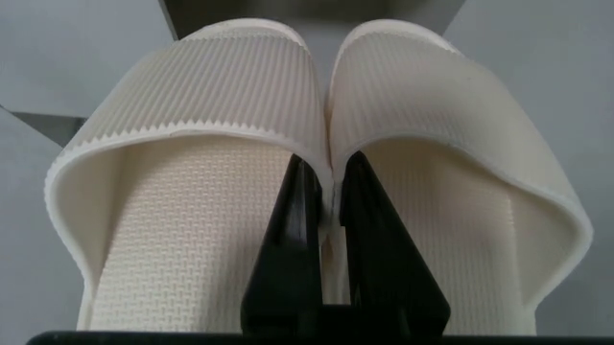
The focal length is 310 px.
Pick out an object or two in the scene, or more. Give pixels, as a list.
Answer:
- white slippers (240, 144)

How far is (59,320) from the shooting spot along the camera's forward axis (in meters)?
0.40
